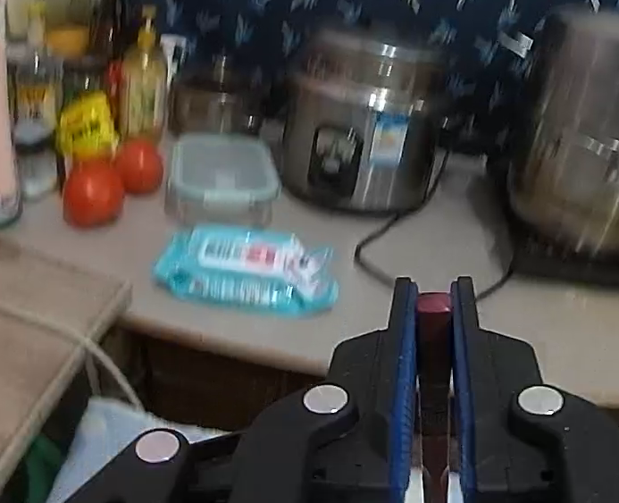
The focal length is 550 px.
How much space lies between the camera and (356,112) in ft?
2.380

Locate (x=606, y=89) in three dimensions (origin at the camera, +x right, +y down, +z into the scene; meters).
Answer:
(0.364, -0.195, 0.586)

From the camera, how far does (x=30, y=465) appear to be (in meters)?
0.416

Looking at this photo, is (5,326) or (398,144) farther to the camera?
(398,144)

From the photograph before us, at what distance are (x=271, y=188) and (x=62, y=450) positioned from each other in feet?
1.390

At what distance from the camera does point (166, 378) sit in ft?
2.457

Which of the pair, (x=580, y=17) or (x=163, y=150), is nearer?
(x=580, y=17)

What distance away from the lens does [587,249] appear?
69.5 centimetres

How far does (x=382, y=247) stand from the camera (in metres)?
0.753

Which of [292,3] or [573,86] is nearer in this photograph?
[573,86]

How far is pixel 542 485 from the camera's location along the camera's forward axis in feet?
0.216

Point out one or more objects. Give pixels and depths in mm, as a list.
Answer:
- dark red chopstick [435,473]: 114 mm

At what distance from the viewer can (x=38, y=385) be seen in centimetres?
42.8

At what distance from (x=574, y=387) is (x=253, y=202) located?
0.442 m

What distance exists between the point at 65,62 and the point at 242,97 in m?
0.318

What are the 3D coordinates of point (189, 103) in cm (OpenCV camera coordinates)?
(-21.6, -24.8, 92.3)

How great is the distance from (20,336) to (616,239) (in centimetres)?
73.8

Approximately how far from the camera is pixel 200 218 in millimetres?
695
